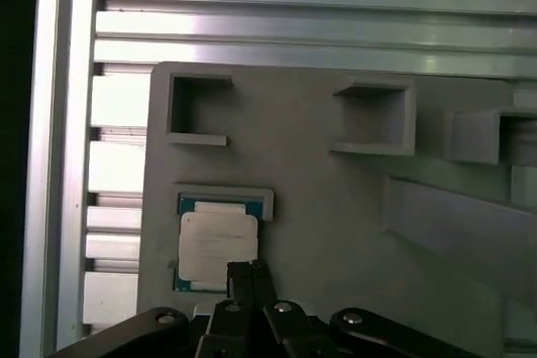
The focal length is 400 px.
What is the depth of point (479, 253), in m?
0.145
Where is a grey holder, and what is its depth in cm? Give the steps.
Position in the image: (481, 135)
Edges: (496, 163), (499, 109)
Size in pixels = √((499 - 496)² + (163 - 109)²) = 54 px
Actual size ≈ 2.7 cm
Distance = focal length · actual size / size in pixels = 400 · 2.7 / 54 = 20.0 cm
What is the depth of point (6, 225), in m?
1.073
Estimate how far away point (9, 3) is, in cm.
108.8
